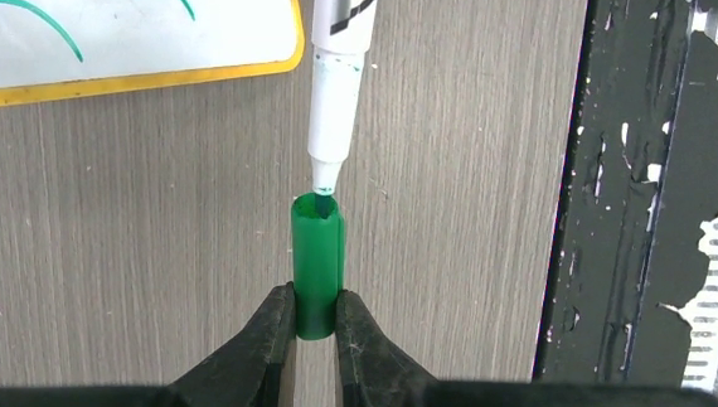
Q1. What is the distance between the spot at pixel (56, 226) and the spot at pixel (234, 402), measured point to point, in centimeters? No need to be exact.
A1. 32 cm

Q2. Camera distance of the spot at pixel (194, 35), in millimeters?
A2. 250 mm

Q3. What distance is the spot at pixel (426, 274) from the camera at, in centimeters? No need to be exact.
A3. 37 cm

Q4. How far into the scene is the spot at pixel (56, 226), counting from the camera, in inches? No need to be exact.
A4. 13 in

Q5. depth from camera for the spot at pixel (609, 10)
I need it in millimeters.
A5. 353 mm

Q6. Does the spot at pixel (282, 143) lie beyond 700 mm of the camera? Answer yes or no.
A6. No

